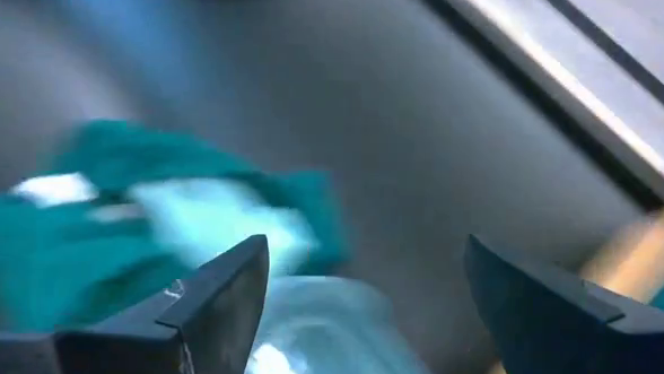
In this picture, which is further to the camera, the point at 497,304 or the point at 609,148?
the point at 609,148

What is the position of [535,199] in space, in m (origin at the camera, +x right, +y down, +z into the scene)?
(0.188, 0.011, 0.329)

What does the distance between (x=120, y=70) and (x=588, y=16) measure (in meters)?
1.62

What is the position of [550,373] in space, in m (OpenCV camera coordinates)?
(0.043, 0.037, 0.070)

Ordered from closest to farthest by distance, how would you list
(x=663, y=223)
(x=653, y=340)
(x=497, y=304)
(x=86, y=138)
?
(x=653, y=340) → (x=497, y=304) → (x=663, y=223) → (x=86, y=138)

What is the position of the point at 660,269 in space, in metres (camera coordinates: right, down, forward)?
(0.218, 0.055, 0.233)

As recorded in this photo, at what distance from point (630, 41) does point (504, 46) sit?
54.87 inches

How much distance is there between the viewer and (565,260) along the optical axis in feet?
1.02

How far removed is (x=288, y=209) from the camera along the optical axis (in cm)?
31.7

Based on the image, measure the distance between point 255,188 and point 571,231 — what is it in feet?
0.93

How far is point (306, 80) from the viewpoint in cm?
37.3

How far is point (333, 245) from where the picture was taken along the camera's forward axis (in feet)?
1.01

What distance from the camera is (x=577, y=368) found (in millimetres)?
63

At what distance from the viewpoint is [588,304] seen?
6.4 centimetres

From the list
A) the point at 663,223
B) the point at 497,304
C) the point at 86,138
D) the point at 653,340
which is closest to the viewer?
the point at 653,340

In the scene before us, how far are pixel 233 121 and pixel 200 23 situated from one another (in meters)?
0.13

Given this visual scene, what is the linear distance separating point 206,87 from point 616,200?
1.336ft

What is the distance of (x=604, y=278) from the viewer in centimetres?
27.0

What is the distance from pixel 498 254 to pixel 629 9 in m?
1.83

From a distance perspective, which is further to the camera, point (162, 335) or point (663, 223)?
point (663, 223)

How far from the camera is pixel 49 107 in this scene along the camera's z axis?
1.206 ft

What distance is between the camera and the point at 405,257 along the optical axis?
0.32 metres

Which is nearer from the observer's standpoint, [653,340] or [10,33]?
[653,340]
